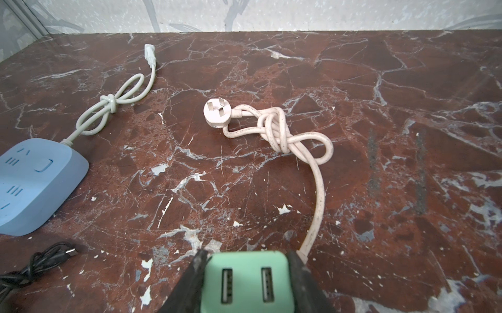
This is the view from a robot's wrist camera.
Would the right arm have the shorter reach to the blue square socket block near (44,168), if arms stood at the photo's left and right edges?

no

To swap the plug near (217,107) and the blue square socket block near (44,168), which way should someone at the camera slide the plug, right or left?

left

